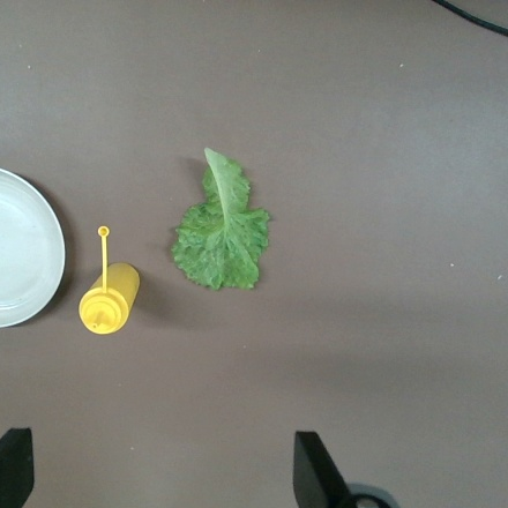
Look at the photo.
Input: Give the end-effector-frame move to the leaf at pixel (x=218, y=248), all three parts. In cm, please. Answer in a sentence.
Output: Move 4.1 cm to the right, 5.2 cm up and 38.7 cm forward.
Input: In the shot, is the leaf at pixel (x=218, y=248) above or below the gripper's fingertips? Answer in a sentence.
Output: The leaf at pixel (x=218, y=248) appears above the gripper's fingertips in the shot.
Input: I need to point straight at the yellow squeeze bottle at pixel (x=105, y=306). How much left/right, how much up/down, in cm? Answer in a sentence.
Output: 7.2 cm to the left and 0.4 cm up should do it.
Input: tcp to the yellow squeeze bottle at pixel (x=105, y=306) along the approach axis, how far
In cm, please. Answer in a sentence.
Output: That'd be 25.9 cm.
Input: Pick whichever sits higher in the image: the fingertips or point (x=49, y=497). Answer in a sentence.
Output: In the image, the fingertips appear higher than point (x=49, y=497).
